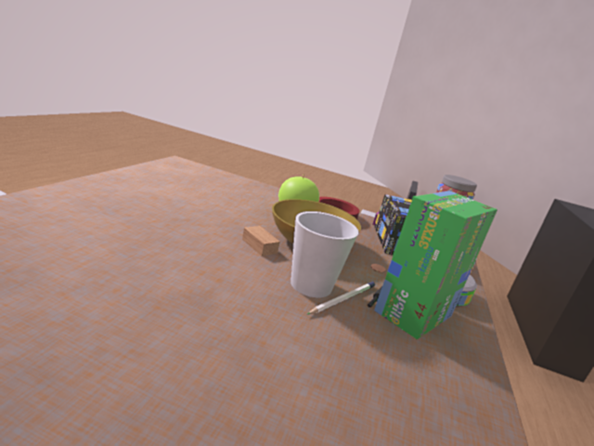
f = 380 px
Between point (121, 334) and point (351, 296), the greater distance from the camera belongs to point (351, 296).
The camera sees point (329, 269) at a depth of 49.2 centimeters.
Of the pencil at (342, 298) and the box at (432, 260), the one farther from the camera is the pencil.
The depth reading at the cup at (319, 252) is 47.7 centimeters.
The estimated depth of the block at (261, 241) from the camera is 58.7 centimeters.
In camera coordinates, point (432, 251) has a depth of 44.4 centimeters.
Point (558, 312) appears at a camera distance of 200.6 centimeters.
